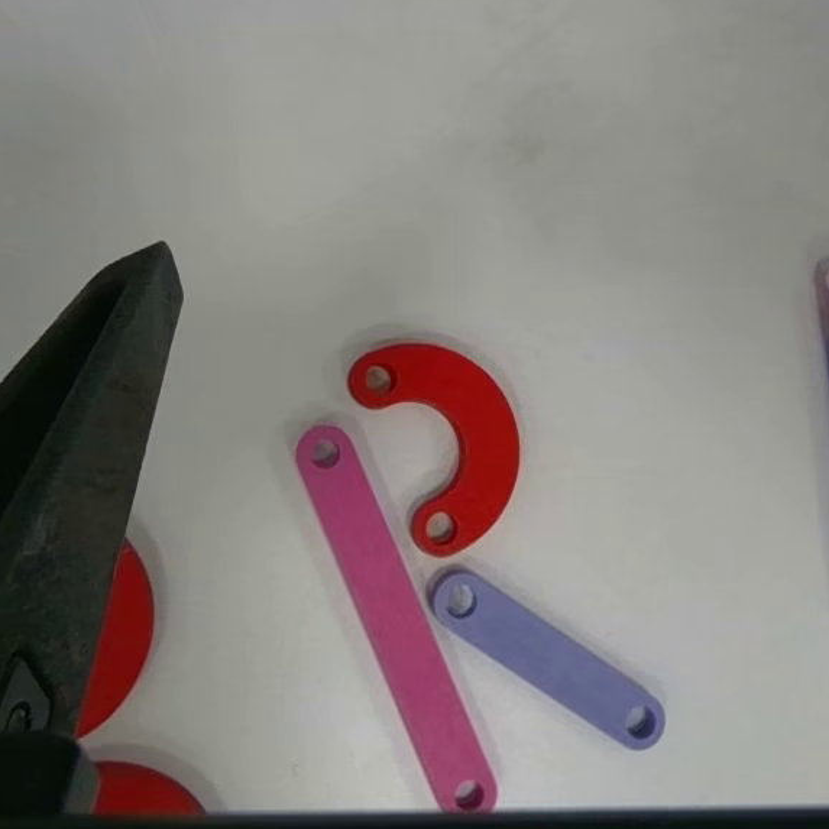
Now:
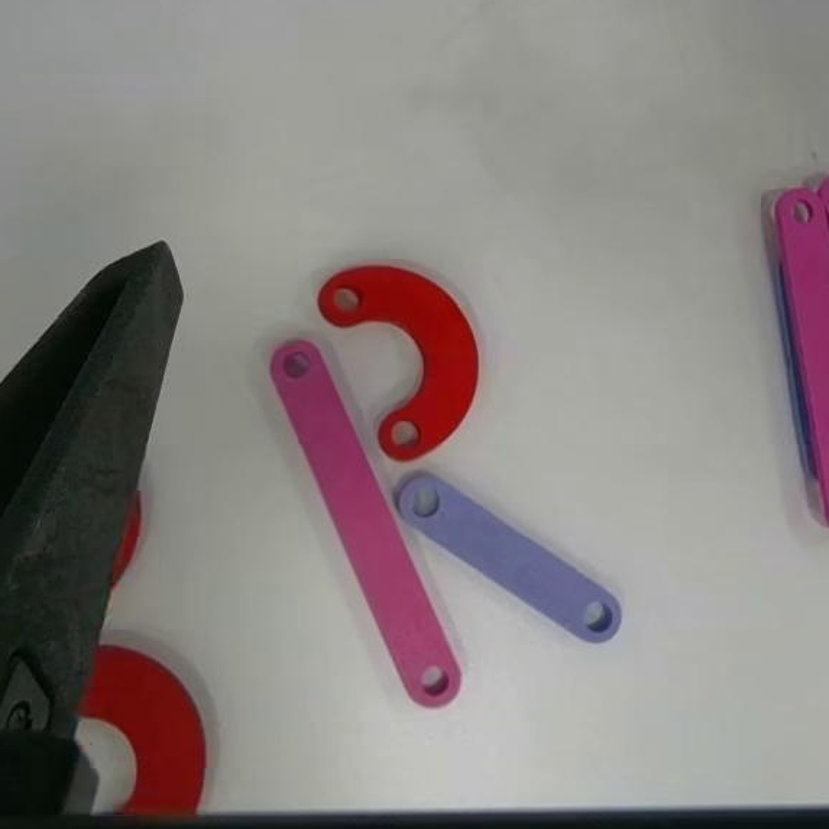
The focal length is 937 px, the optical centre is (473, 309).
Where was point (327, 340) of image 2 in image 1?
[357, 423]
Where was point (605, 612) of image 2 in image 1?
[648, 716]
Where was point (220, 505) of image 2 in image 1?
[241, 606]
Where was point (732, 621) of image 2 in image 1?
[779, 722]
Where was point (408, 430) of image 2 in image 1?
[444, 522]
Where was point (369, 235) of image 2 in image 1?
[402, 306]
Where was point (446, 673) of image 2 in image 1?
[480, 786]
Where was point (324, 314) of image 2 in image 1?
[354, 394]
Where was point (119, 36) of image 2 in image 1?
[130, 82]
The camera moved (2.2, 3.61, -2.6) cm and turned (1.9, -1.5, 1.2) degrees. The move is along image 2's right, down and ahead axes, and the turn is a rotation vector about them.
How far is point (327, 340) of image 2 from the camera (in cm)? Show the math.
Match in image 1: (357, 423)
Lens distortion: small
Without the rotation = (357, 423) rotated by (-1.9, 1.5, -1.2) degrees = (384, 456)
Disparity in y = 456 − 340 = 116 px
Pixels from centre = 456 − 309 = 147 px
Depth = (focal length × move down − pixels from centre × move ahead) ÷ disparity = (937 × 3.61 − 147 × (-2.6)) ÷ 116 = (3382.57 − (-382.2)) ÷ 116 = 3764.77 ÷ 116 = 32.5 cm
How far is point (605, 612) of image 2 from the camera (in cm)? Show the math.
Match in image 1: (648, 716)
Lens distortion: small
Without the rotation = (648, 716) rotated by (-1.9, 1.5, -1.2) degrees = (685, 752)
Disparity in y = 752 − 612 = 140 px
Pixels from centre = 752 − 309 = 443 px
Depth = (focal length × move down − pixels from centre × move ahead) ÷ disparity = (937 × 3.61 − 443 × (-2.6)) ÷ 140 = (3382.57 − (-1151.8)) ÷ 140 = 4534.37 ÷ 140 = 32.4 cm
